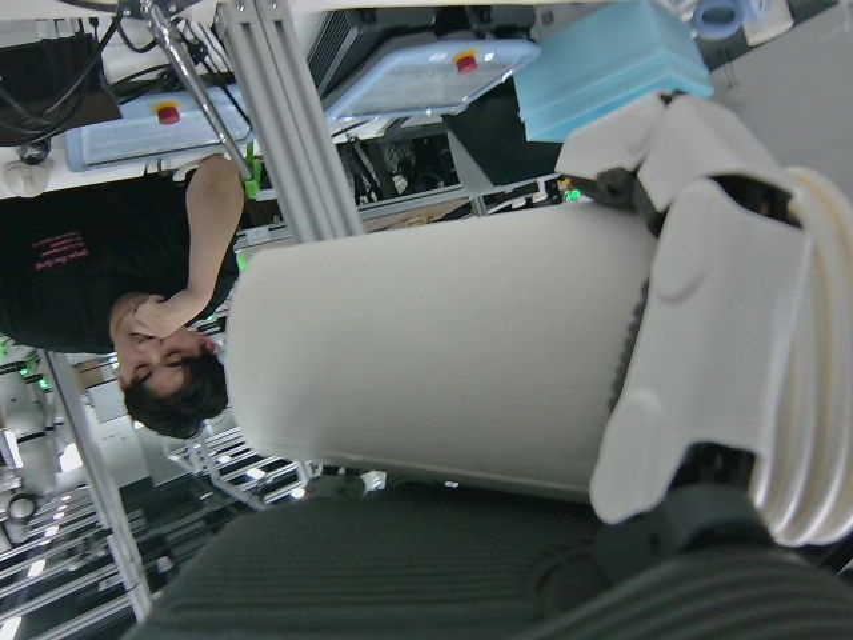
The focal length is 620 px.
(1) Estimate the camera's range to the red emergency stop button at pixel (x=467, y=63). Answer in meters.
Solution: 0.768 m
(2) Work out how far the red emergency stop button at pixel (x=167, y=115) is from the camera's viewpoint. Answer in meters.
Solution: 0.819 m
